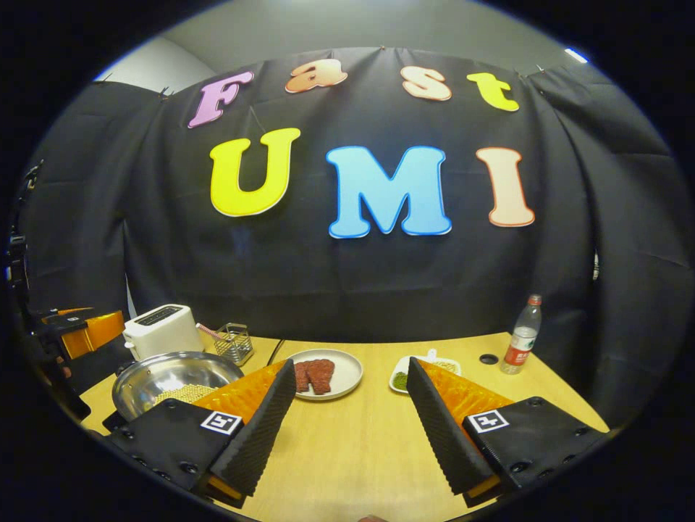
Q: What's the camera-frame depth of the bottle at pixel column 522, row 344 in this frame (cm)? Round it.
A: The bottle at pixel column 522, row 344 sits about 39 centimetres away.
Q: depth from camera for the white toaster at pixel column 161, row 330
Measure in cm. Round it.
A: I'd say 41 centimetres.
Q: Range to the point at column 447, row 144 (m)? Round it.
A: 0.61 metres, roughly.
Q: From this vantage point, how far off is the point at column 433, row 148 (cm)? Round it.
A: About 61 centimetres from the camera.
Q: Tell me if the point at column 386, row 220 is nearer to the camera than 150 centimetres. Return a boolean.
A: true
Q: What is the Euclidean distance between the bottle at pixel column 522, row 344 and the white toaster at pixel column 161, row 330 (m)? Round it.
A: Looks like 0.85 metres.
